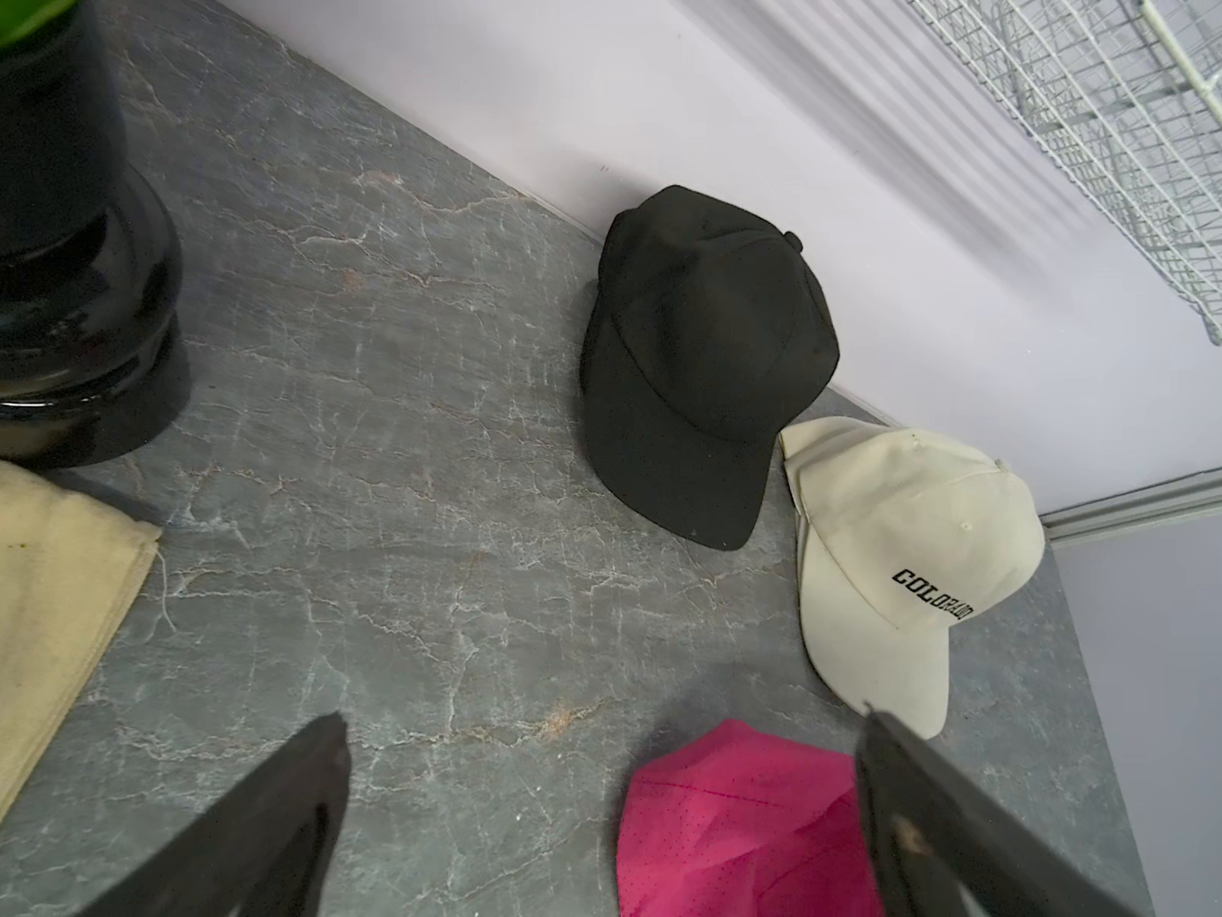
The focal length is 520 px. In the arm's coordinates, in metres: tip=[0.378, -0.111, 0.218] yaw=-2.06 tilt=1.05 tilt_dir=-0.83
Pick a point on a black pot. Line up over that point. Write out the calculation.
Black pot: at (1, 238)
Where the gripper would land: (381, 743)
Offset right in the picture ≈ -0.141 m
Offset up in the picture ≈ 0.111 m
Picture right, in the arm's axes = (cos(yaw), sin(yaw)) = (cos(-2.06), sin(-2.06)) = (-0.470, -0.883)
Picture up, in the arm's axes = (-sin(yaw), cos(yaw)) = (0.883, -0.470)
Move = offset right * picture right + offset up * picture up = -0.141 * (-0.470, -0.883) + 0.111 * (0.883, -0.470) = (0.164, 0.072) m
Target = tip + move = (0.378, -0.111) + (0.164, 0.072) = (0.542, -0.039) m
Length of the move = sqrt(0.164^2 + 0.072^2) = 0.179 m
Already lined up (within 0.02 m)? 0.179 >= 0.02, so no
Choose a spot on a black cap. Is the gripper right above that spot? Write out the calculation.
Black cap: at (707, 358)
Where the gripper would land: (381, 743)
Offset right in the picture ≈ 0.152 m
Offset up in the picture ≈ 0.210 m
Picture right, in the arm's axes = (cos(yaw), sin(yaw)) = (cos(-2.06), sin(-2.06)) = (-0.470, -0.883)
Picture up, in the arm's axes = (-sin(yaw), cos(yaw)) = (0.883, -0.470)
Move = offset right * picture right + offset up * picture up = 0.152 * (-0.470, -0.883) + 0.210 * (0.883, -0.470) = (0.114, -0.233) m
Target = tip + move = (0.378, -0.111) + (0.114, -0.233) = (0.492, -0.344) m
Length of the move = sqrt(0.114^2 + (-0.233)^2) = 0.259 m
Lined up (within 0.02 m)? 0.259 >= 0.02, so no
